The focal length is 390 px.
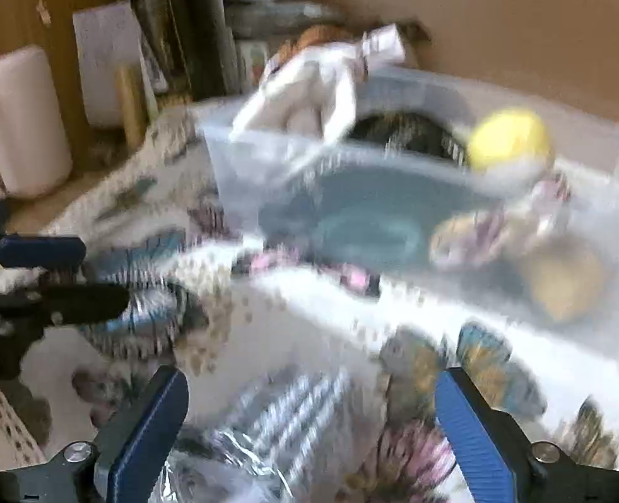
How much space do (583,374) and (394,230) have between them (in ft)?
0.386

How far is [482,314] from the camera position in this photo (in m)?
0.177

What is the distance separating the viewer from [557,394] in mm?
138

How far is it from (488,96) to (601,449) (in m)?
0.241

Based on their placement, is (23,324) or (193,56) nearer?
(23,324)

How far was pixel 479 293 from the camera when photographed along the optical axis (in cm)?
17.6

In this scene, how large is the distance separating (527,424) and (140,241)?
0.777 ft

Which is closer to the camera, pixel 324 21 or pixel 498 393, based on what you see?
pixel 498 393

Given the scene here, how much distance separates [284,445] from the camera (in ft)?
0.316

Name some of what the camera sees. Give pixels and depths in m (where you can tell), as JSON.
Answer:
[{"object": "clear plastic bin", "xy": [446, 209]}, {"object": "white drawstring pouch", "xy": [313, 90], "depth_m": 0.213}, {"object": "yellow ball", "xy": [510, 137], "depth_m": 0.168}]

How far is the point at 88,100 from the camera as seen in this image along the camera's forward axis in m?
0.385

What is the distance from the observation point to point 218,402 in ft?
0.485

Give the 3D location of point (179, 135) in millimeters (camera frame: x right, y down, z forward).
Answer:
(-118, -107, 330)

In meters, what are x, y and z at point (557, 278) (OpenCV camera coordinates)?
(0.109, 0.010, 0.146)

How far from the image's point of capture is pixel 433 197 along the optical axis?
0.157 meters

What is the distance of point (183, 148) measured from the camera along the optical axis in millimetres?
332

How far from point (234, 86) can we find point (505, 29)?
0.282m

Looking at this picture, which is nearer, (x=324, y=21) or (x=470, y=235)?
(x=470, y=235)
